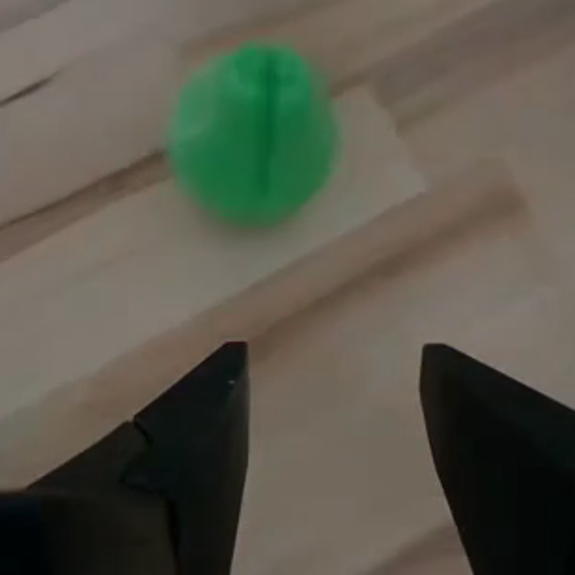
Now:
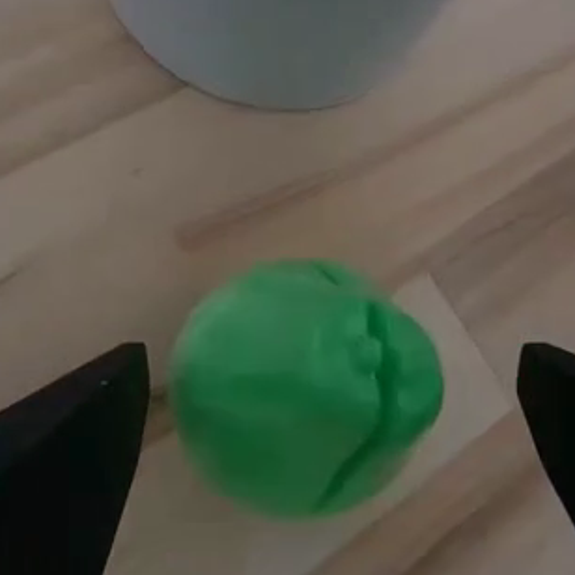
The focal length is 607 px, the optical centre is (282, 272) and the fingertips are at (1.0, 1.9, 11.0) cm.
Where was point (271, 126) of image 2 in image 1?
out of view
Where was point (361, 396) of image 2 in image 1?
[249, 93]
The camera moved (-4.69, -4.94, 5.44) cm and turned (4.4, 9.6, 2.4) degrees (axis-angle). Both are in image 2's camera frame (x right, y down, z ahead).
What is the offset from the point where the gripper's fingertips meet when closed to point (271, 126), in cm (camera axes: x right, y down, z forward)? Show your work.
In image 1: out of view, so can't triangulate
Depth by eye ≈ 15.9 cm
Right of the camera = (x - centre x) * depth / focal length = (271 - 282) * 15.9 / 607 = -0.3 cm
Down from the camera = (y - centre y) * depth / focal length = (126 - 272) * 15.9 / 607 = -3.8 cm
From the fingertips = (right, down, depth) - fingertips = (-0.3, -3.8, 15.9) - (1.0, 1.9, 11.0) = (-1.3, -5.7, 4.9) cm
Between the fingers? no
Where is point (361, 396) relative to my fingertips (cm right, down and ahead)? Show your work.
In image 1: (249, 93)
Lens distortion: small
With the camera's turn undone = (249, 93) rotated by (-4.4, -9.6, -2.4) degrees = (140, 143)
Parallax in y = 143 - 396 = -253 px
Pixels from centre = 143 - 272 = -129 px
Depth = (focal length * move down - pixels from centre * move ahead) / parallax = (607 * (-4.94) - (-129) * 5.44) / (-253) = (-2998.58 - (-701.76)) / (-253) = -2296.82 / (-253) = 9.1 cm
Right of the camera = (x - centre x) * depth / focal length = (361 - 282) * 9.1 / 607 = 1.2 cm
Down from the camera = (y - centre y) * depth / focal length = (396 - 272) * 9.1 / 607 = 1.9 cm
From the fingertips = (right, down, depth) - fingertips = (1.2, 1.9, 9.1) - (1.0, 1.9, 11.0) = (0.2, 0.0, -1.9) cm
Between the fingers? yes
